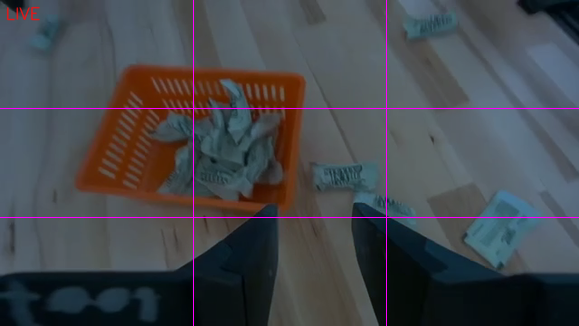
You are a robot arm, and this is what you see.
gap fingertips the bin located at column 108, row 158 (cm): 19.3
